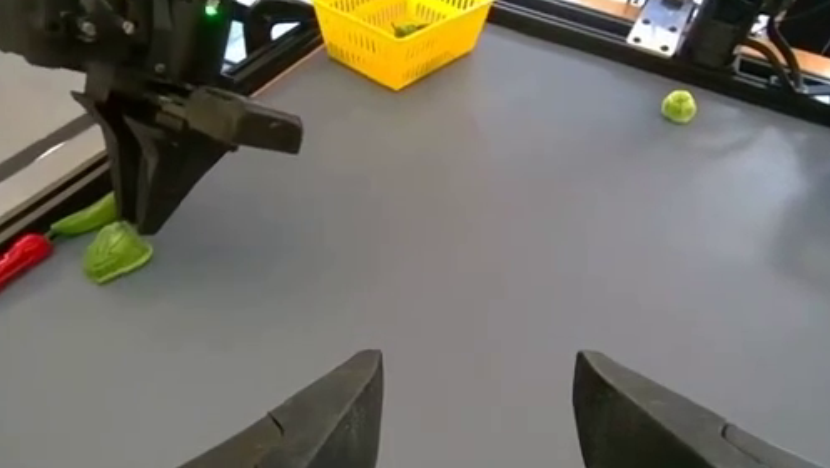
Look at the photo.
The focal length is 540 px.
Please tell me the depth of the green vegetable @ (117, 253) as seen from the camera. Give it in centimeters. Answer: 32.4
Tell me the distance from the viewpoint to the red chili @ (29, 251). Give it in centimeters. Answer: 32.0
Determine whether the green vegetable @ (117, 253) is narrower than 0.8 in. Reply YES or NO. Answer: NO
